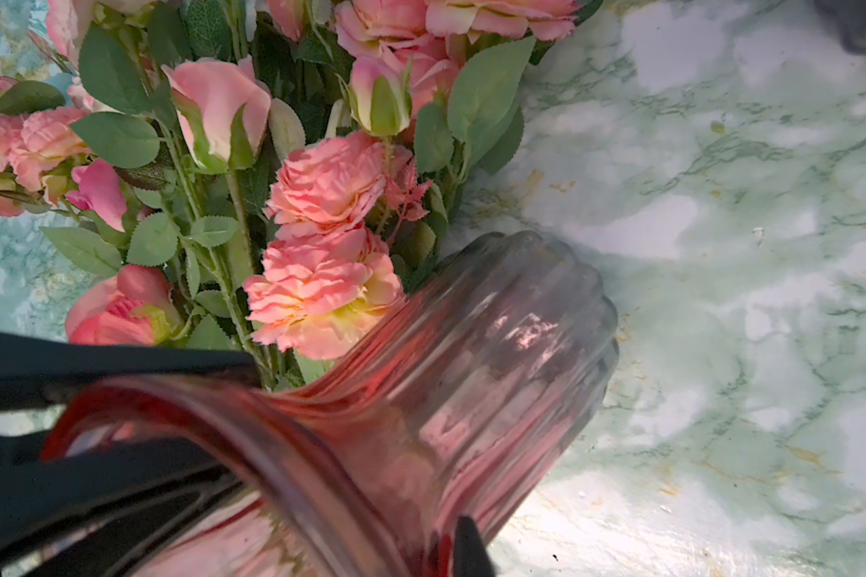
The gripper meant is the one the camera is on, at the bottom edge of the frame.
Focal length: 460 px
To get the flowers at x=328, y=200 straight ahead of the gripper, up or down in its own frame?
up
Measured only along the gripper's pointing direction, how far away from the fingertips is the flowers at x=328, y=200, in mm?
around 144 mm
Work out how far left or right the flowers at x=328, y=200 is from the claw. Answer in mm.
40 mm left
